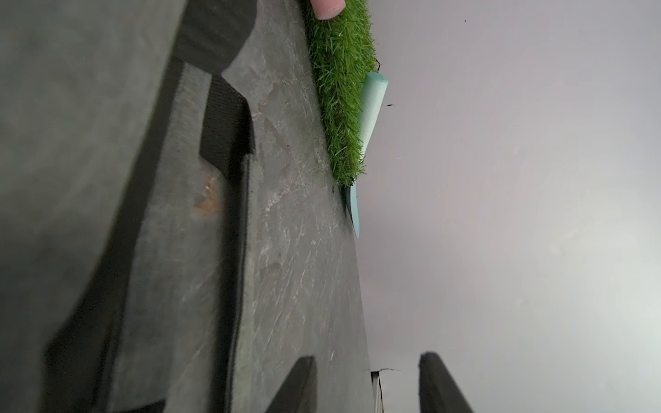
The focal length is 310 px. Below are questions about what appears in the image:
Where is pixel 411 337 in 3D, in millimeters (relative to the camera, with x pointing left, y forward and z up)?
(-151, 563, -225)

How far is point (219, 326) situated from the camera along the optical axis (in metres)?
0.126

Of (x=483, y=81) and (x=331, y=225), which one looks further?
(x=483, y=81)

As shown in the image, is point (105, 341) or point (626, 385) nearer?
point (105, 341)

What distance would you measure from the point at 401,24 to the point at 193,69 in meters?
0.392

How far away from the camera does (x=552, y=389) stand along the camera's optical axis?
54.7 centimetres

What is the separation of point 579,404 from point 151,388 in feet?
2.456

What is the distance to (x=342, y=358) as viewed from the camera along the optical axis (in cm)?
31.7

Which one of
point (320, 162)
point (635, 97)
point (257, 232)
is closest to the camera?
point (257, 232)

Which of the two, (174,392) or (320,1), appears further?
(320,1)

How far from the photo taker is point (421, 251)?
1.671ft

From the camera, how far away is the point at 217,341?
12.5cm

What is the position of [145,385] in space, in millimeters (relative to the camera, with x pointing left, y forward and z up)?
(50, 92, -46)

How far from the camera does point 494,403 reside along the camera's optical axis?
1.888ft

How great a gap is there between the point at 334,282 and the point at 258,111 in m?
0.187

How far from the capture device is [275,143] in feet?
0.628

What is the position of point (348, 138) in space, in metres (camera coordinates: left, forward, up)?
(-0.020, 0.313, 0.066)

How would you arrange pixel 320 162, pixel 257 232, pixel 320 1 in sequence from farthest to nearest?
1. pixel 320 162
2. pixel 320 1
3. pixel 257 232

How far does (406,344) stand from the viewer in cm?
56.9

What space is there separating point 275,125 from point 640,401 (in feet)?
2.577

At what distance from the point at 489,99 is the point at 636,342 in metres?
0.478

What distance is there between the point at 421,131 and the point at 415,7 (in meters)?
0.161

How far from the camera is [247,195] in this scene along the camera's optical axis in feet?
0.493
